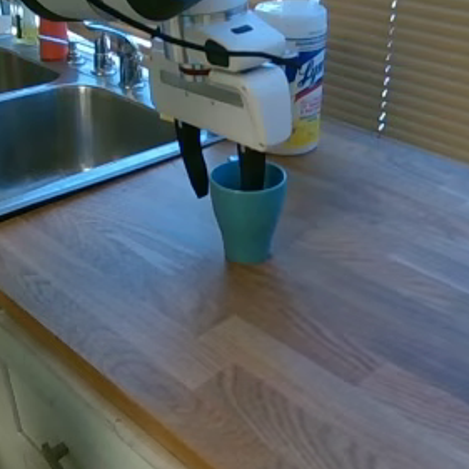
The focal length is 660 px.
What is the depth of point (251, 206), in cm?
70.3
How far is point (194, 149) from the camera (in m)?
0.742
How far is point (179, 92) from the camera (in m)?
0.701
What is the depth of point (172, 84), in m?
0.705
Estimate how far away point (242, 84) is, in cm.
59.8
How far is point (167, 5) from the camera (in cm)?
53.0
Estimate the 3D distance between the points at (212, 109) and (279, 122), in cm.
8.3
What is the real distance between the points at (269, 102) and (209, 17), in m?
0.094
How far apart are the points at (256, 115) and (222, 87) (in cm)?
5.8
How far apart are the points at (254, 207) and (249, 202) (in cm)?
1.2
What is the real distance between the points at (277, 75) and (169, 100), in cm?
16.1
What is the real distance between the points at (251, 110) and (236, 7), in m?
0.096
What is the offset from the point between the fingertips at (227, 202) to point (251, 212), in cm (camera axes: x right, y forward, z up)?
2.6, -3.9, -1.3
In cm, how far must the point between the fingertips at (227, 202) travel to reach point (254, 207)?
5.0
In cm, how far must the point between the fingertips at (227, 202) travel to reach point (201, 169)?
5.1
